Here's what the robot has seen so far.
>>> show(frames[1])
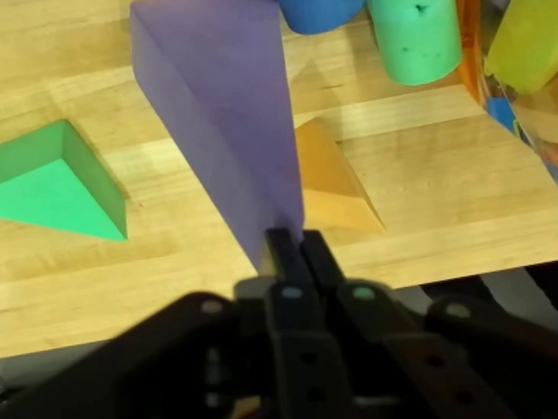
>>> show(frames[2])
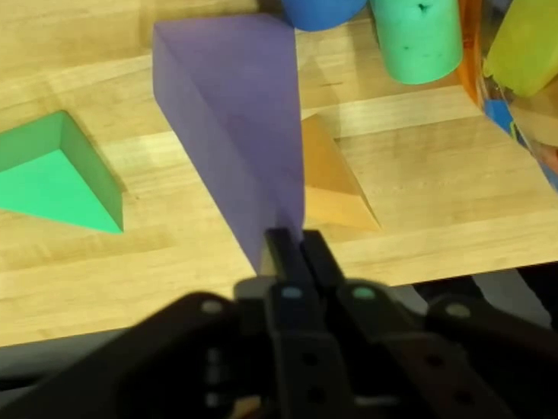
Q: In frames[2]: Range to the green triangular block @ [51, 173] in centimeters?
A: 28.0 cm.
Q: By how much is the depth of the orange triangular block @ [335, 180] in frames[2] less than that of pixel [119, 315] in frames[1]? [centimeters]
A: 13.5 cm.
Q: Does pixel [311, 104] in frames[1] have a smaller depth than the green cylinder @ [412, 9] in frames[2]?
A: No.
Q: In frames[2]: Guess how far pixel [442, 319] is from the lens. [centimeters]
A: 12.4 cm.
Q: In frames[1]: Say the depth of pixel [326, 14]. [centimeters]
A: 25.1 cm.
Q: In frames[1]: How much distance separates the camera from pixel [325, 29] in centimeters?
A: 25.7 cm.
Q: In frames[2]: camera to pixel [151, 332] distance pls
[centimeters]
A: 10.7 cm.
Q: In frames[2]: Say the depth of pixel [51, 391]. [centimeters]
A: 8.8 cm.
